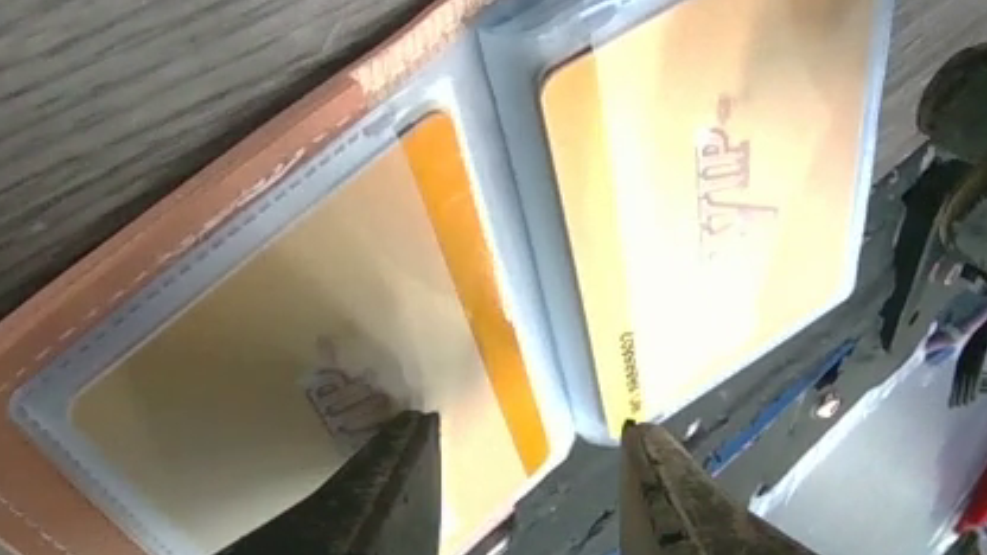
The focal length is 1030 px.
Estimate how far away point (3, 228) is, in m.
0.094
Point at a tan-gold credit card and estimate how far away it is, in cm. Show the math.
Position in the image: (349, 330)
Edges: (187, 537), (502, 289)
Size in the image = √((502 − 187)² + (537 − 289)²) = 401 px
True size ≈ 5.3 cm
Distance = focal length × true size / size in the image = 1030 × 5.3 / 401 = 13.6 cm
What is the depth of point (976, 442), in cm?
62.5
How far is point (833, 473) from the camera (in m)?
0.384
